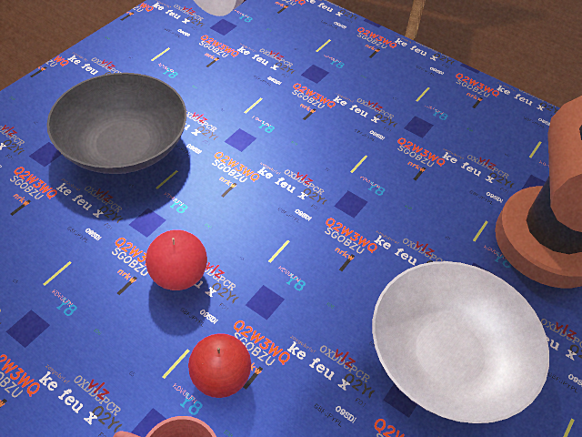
Checking: how far is the spot at pixel (542, 138) from the bowl located at (460, 342)? (in m) Answer in JSON. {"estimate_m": 0.388}
Identify whichever of the bowl located at (460, 342) and the spot at pixel (326, 86) lies farther from the camera. Answer in JSON. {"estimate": "spot at pixel (326, 86)"}
I'm wondering how far the spot at pixel (272, 380) is from the spot at pixel (431, 299). (in m) Answer in JSON. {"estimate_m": 0.212}
Compared with the spot at pixel (527, 333), is the spot at pixel (542, 138) farther from the camera? Answer in JSON. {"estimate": true}
For this image, is the spot at pixel (272, 380) less than 0.3 m away from the camera? Answer in JSON. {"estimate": false}
Give me the range from the camera to the spot at pixel (431, 299). (in m) Answer in JSON. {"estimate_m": 0.734}
Estimate, in the real 3D scene, the distance from the spot at pixel (544, 171) to the spot at pixel (527, 333). (in m) Answer in JSON. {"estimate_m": 0.293}
Give me the range from the camera to the spot at pixel (164, 204). (in m) Answer in JSON. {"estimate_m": 0.814}
